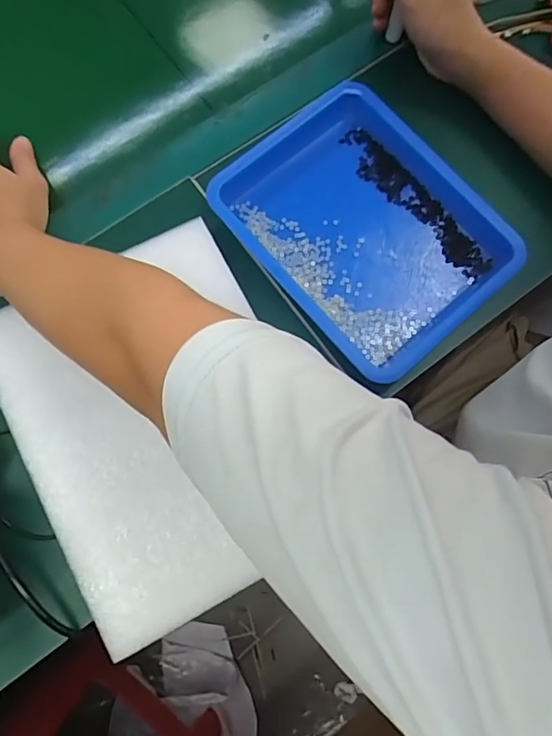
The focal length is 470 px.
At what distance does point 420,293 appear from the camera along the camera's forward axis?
1.277ft

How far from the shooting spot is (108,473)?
321 millimetres

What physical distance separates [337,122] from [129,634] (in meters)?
0.424

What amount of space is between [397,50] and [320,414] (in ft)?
1.406

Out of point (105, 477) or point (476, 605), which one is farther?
point (105, 477)

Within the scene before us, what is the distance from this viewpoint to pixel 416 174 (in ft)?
1.333

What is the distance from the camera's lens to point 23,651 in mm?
333

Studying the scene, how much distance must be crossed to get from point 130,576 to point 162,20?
103.9cm

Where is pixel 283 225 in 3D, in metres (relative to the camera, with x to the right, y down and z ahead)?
(0.006, -0.120, 0.396)

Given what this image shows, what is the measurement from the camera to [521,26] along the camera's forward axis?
440 millimetres

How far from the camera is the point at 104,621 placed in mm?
305

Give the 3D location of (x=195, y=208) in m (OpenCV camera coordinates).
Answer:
(-0.068, -0.135, 0.396)

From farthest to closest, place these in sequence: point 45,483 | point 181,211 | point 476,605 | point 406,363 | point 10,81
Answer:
point 10,81 → point 181,211 → point 406,363 → point 45,483 → point 476,605

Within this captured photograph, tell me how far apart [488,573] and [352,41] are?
0.497 meters

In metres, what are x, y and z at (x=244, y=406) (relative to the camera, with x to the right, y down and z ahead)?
(-0.011, 0.013, 0.160)

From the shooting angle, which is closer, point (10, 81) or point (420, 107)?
point (420, 107)

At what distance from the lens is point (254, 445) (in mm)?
152

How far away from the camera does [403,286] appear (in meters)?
0.390

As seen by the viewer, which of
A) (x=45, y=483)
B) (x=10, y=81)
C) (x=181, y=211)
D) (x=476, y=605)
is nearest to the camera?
(x=476, y=605)

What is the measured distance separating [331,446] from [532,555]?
57 mm

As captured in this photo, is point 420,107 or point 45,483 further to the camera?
point 420,107

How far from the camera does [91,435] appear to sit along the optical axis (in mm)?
325
